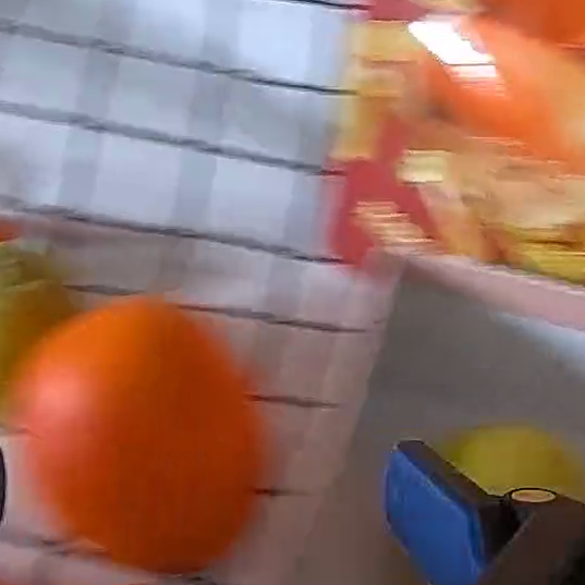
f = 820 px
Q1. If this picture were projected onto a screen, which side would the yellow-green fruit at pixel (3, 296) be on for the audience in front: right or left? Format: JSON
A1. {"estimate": "left"}

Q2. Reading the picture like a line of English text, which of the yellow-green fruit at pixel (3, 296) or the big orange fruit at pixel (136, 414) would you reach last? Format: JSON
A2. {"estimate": "the big orange fruit"}

